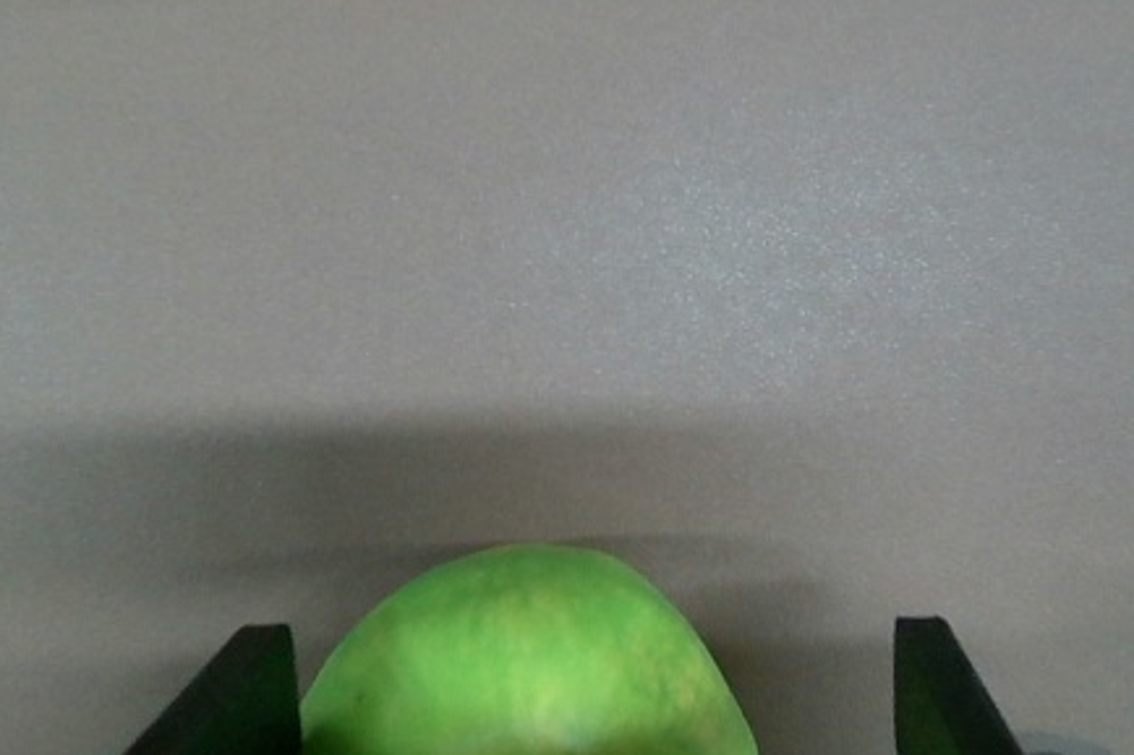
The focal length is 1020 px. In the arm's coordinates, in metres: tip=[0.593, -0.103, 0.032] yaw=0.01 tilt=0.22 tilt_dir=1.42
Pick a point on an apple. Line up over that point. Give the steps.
Apple: pixel (513, 727)
Spot straight below the gripper: (598, 641)
Offset right in the image: about -0.012 m
Offset up in the image: about -0.007 m
Image right, in the arm's axes = (cos(yaw), sin(yaw)) = (cos(0.01), sin(0.01)) = (1.000, 0.010)
Image up, in the arm's axes = (-sin(yaw), cos(yaw)) = (-0.010, 1.000)
Move = offset right * image right + offset up * image up = -0.012 * (1.000, 0.010) + (-0.007) * (-0.010, 1.000) = (-0.012, -0.007) m
Target = tip + move = (0.593, -0.103) + (-0.012, -0.007) = (0.581, -0.110) m
Length of the move = sqrt((-0.012)^2 + (-0.007)^2) = 0.014 m
Lined up to begin with (within 0.02 m)? 0.014 < 0.02, so yes
